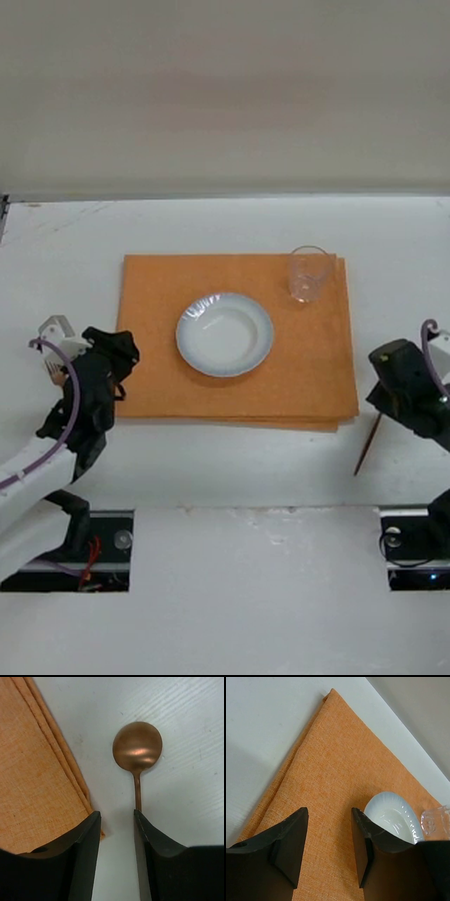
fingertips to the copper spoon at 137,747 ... 6 cm
